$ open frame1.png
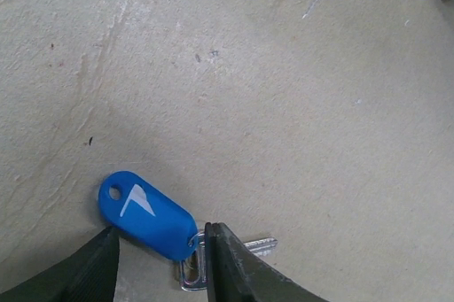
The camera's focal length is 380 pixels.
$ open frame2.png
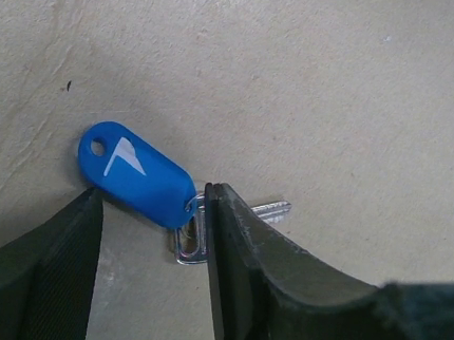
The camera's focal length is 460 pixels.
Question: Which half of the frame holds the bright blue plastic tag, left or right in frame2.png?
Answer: Left.

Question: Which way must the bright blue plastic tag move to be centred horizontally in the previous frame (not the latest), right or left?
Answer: Right.

